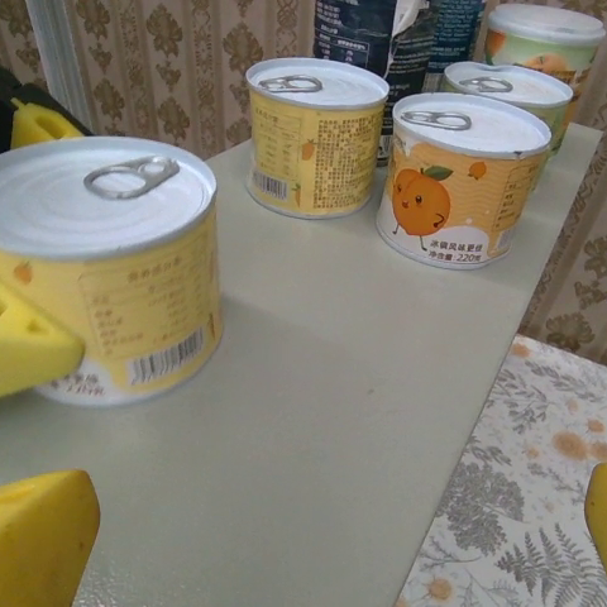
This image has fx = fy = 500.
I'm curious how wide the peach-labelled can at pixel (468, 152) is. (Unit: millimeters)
67 mm

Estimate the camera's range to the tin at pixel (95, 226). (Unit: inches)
5.4 in

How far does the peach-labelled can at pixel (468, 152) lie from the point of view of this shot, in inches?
8.2 in

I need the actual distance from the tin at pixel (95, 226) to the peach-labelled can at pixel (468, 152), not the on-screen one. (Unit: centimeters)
14.8 cm

